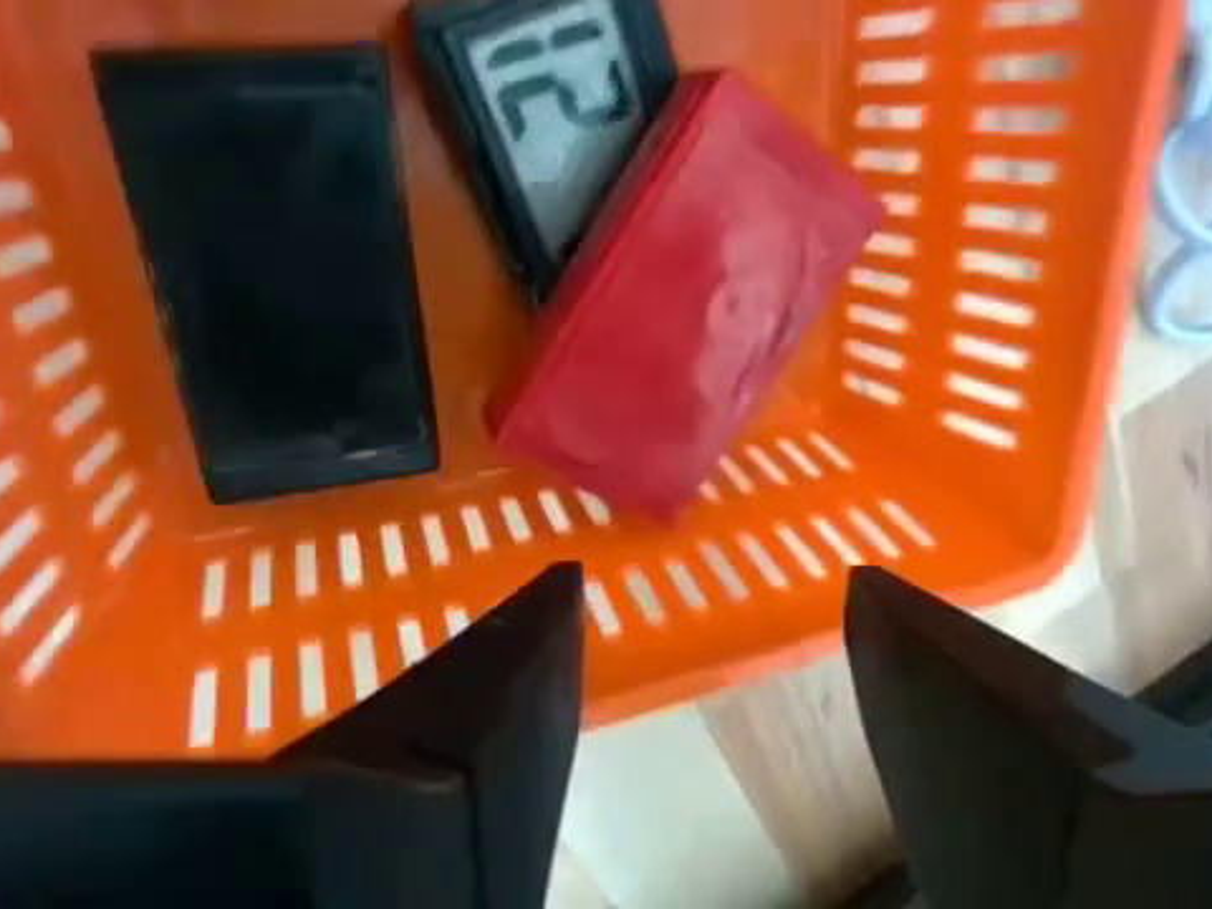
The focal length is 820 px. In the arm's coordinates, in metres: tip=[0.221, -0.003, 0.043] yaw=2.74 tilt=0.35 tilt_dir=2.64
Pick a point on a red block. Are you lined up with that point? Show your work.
Red block: pixel (736, 218)
Going straight down, the gripper lands at: (646, 508)
Offset right in the image ~ 0.014 m
Offset up in the image ~ 0.045 m
Image right, in the arm's axes = (cos(yaw), sin(yaw)) = (cos(2.74), sin(2.74)) = (-0.920, 0.391)
Image up, in the arm's axes = (-sin(yaw), cos(yaw)) = (-0.391, -0.920)
Move = offset right * image right + offset up * image up = 0.014 * (-0.920, 0.391) + 0.045 * (-0.391, -0.920) = (-0.030, -0.036) m
Target = tip + move = (0.221, -0.003) + (-0.030, -0.036) = (0.191, -0.039) m
Distance to move = sqrt((-0.030)**2 + (-0.036)**2) = 0.047 m
Lined up (within 0.02 m)? 0.047 >= 0.02, so no
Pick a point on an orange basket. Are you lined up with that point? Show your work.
Orange basket: pixel (92, 614)
Going straight down, the gripper lands at: (646, 508)
Offset right in the image ~ -0.079 m
Offset up in the image ~ -0.002 m
Image right, in the arm's axes = (cos(yaw), sin(yaw)) = (cos(2.74), sin(2.74)) = (-0.920, 0.391)
Image up, in the arm's axes = (-sin(yaw), cos(yaw)) = (-0.391, -0.920)
Move = offset right * image right + offset up * image up = -0.079 * (-0.920, 0.391) + (-0.002) * (-0.391, -0.920) = (0.073, -0.029) m
Target = tip + move = (0.221, -0.003) + (0.073, -0.029) = (0.294, -0.032) m
Distance to move = sqrt(0.073**2 + (-0.029)**2) = 0.079 m
Lined up (within 0.02 m)? 0.079 >= 0.02, so no
